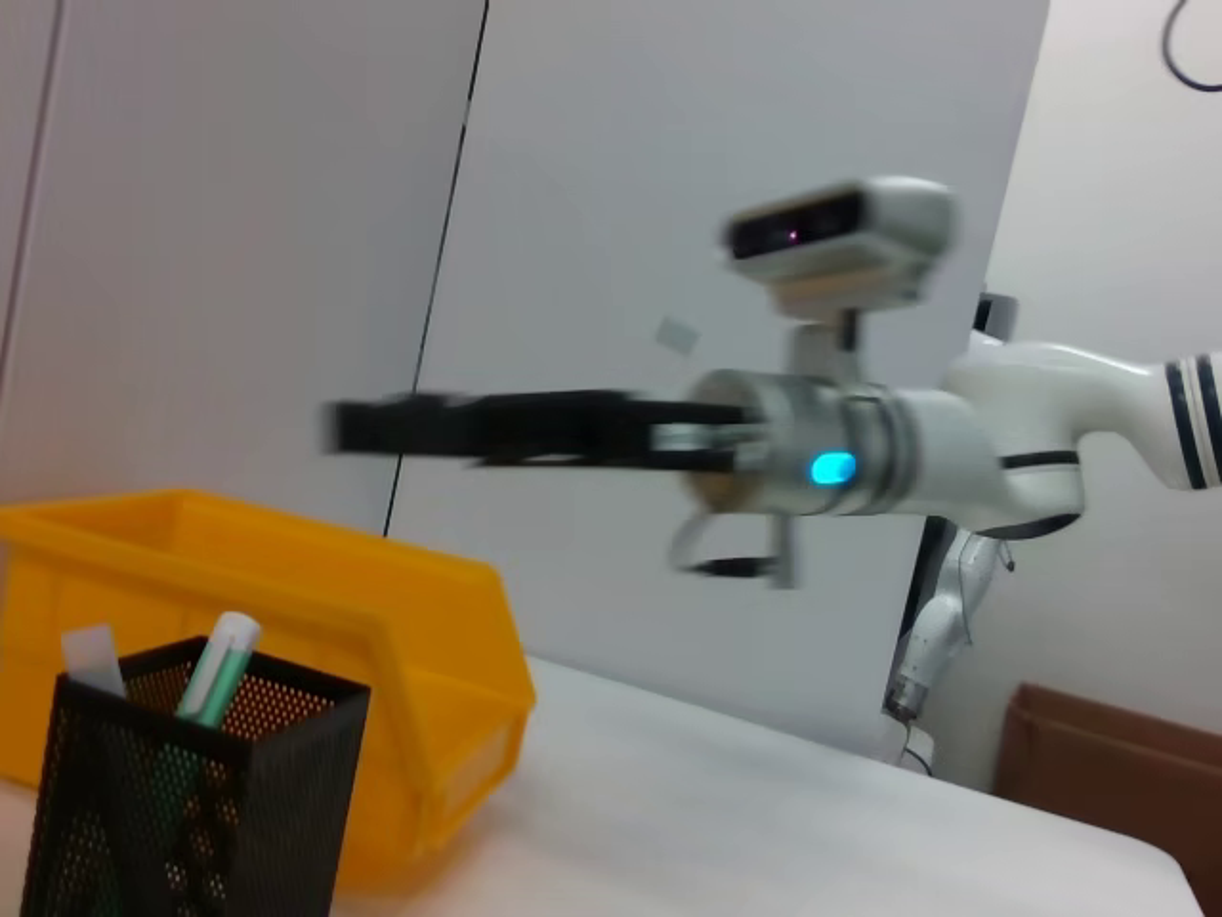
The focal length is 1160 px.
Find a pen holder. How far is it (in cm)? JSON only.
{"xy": [176, 816], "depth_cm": 34.3}
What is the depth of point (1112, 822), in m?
2.397
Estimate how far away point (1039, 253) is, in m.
2.680
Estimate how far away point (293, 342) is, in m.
0.756
